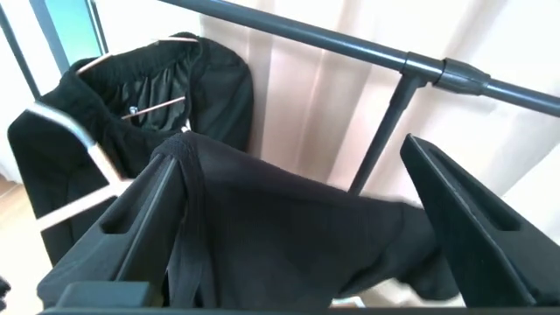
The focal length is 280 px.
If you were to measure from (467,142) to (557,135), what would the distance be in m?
0.146

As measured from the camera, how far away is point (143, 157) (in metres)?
0.550

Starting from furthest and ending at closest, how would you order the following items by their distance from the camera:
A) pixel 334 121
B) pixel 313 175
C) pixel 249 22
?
pixel 313 175, pixel 334 121, pixel 249 22

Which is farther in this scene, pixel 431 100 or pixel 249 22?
pixel 431 100

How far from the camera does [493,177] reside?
2.134ft

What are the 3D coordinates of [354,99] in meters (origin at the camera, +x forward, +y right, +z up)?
(0.645, 0.174, 0.132)

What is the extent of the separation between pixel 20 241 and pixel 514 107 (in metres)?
1.841

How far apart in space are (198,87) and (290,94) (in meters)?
0.255

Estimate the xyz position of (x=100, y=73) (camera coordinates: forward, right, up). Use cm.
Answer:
(46.5, -29.6, 14.0)

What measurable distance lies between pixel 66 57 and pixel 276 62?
83.8cm

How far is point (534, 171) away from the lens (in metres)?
0.596

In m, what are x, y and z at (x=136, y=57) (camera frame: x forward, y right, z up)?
(0.496, -0.251, 0.176)

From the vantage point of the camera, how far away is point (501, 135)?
59.6cm

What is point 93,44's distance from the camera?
1.083 m

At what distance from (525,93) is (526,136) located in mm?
353

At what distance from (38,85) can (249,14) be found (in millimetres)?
594

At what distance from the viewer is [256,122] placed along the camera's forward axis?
0.771 meters

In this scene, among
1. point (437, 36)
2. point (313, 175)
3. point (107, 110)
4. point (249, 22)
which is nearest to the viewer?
point (249, 22)

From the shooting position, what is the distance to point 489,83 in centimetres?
31.4

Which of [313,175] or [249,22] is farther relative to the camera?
[313,175]

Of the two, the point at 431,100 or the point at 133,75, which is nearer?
the point at 133,75

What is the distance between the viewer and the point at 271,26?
1.223 ft

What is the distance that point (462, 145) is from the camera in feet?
2.075
